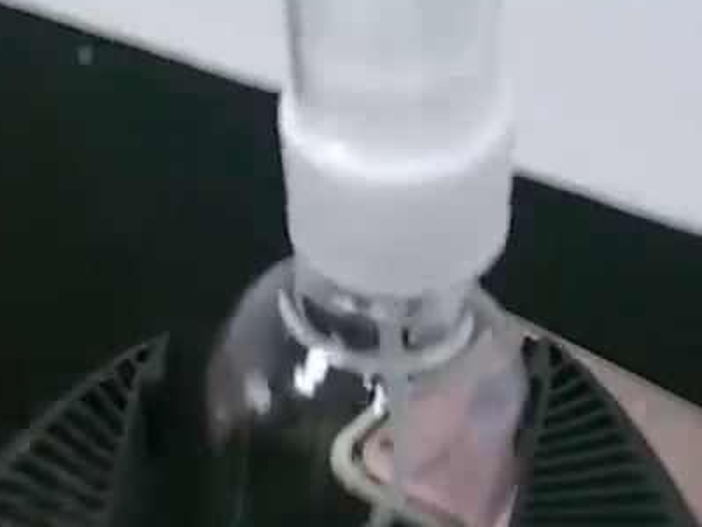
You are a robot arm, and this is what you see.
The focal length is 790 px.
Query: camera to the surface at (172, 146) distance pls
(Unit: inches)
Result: The surface at (172, 146) sits about 12 in away.
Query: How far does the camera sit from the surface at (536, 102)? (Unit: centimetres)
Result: Roughly 33 cm.
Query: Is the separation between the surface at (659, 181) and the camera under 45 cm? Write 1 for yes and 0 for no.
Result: 1
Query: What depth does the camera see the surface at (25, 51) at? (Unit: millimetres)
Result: The surface at (25, 51) sits about 353 mm away.
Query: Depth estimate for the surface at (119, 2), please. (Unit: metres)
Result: That's 0.39 m.
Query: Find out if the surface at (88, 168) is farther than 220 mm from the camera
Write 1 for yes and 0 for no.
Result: 1
